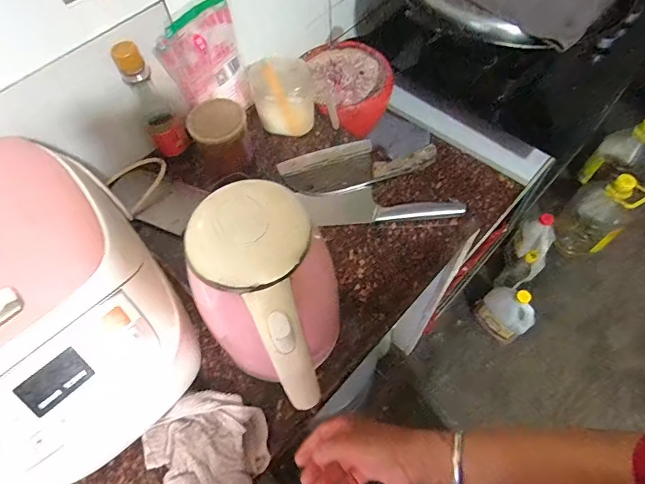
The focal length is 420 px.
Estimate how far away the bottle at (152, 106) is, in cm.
61.2
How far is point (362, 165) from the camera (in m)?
0.653
